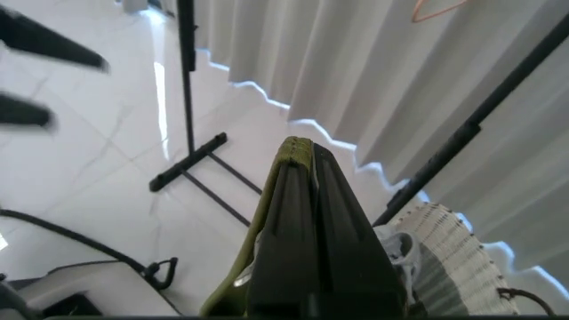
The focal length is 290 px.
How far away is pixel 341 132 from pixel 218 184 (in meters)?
0.65

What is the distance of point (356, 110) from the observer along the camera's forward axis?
4.292 feet

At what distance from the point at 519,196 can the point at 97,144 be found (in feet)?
5.47

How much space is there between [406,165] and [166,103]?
3.793 feet

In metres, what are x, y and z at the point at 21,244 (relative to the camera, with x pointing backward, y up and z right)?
(-0.885, -0.263, -0.819)

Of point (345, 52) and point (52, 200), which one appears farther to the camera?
point (345, 52)

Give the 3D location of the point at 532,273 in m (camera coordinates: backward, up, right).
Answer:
(-1.206, -0.483, 1.060)

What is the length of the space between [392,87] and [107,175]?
3.837 ft

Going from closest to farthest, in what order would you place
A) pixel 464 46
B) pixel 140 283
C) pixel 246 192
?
pixel 140 283
pixel 464 46
pixel 246 192

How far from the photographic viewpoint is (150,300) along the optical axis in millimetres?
661

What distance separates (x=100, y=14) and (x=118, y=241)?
1.51 metres

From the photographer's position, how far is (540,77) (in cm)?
86.0

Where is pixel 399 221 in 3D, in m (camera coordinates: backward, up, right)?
(-0.686, -0.148, 0.279)

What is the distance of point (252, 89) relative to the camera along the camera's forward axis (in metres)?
1.60

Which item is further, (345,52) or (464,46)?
(345,52)

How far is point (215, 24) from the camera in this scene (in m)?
1.53

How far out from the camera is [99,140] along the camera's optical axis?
118.1 centimetres

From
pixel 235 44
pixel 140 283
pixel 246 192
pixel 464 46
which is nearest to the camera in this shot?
pixel 140 283

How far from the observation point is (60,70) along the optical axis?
4.525 ft

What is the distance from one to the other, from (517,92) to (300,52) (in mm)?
844

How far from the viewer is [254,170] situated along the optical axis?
1.26 metres

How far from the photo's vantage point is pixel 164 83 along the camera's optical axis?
4.849 feet

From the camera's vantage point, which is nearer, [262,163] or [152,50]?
[262,163]
